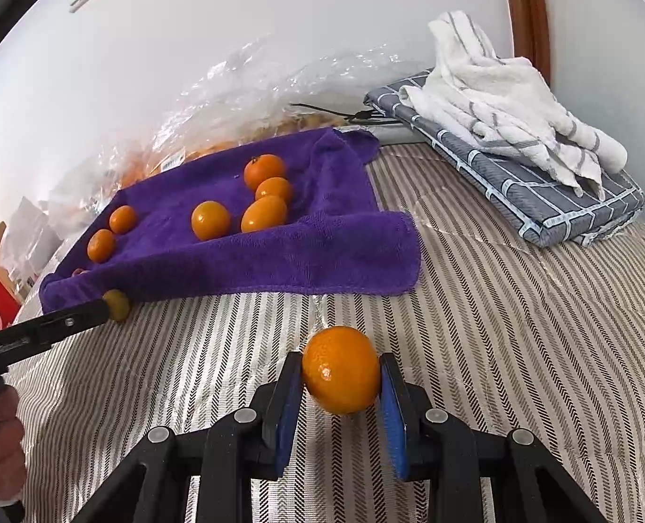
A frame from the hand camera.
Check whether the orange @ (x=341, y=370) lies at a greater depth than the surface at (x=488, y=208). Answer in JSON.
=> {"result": false}
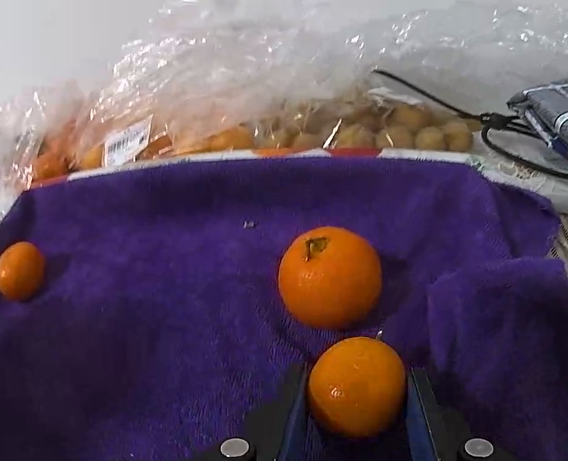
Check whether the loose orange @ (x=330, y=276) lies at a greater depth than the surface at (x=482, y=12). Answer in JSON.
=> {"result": false}
